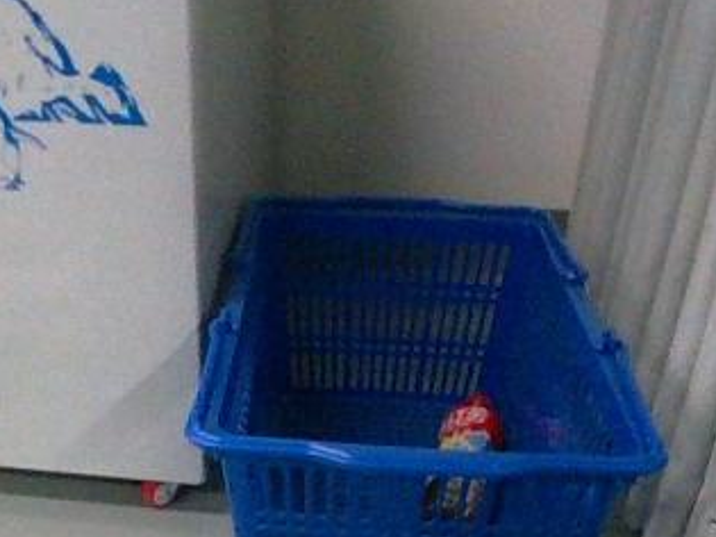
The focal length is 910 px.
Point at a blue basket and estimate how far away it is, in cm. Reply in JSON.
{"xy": [373, 310], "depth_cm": 103.6}
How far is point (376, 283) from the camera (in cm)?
101.9
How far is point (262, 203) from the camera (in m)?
0.975
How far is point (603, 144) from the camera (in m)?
0.950
